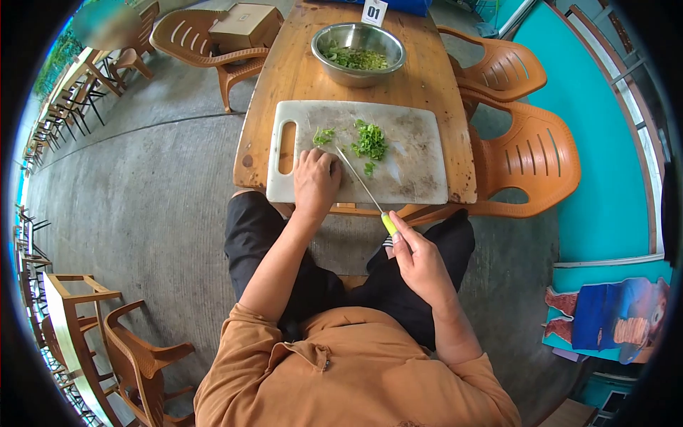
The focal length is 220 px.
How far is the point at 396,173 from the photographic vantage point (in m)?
0.458

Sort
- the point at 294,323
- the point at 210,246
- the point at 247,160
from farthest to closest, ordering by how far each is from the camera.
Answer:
the point at 210,246 > the point at 247,160 > the point at 294,323

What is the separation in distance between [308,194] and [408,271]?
8.21 inches

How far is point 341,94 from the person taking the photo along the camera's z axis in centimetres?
49.1

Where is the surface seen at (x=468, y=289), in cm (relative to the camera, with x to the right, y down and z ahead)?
(68.2, 43.1, 103.3)

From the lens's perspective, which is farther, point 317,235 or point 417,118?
point 317,235

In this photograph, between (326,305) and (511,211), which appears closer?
(326,305)

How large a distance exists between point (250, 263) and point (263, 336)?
16.9 cm

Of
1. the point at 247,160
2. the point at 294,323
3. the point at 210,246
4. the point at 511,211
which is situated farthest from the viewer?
the point at 210,246

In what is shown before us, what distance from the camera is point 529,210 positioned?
2.037 ft

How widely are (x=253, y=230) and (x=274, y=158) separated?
15.9 cm

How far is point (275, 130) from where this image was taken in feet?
1.448

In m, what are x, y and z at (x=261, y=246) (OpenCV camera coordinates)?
(-0.177, 0.070, 0.432)

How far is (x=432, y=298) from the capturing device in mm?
296

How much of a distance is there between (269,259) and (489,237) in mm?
1205

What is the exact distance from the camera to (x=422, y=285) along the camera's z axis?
29.8cm

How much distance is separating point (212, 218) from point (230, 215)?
25.67 inches

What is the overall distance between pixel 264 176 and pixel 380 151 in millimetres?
253

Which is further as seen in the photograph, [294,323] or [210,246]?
[210,246]

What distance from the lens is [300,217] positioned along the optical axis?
1.224ft

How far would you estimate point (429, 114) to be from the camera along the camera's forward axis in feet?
1.616

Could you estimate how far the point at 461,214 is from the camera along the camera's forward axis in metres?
0.498

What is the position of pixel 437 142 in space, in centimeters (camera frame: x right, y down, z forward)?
(22.3, -16.9, 48.1)
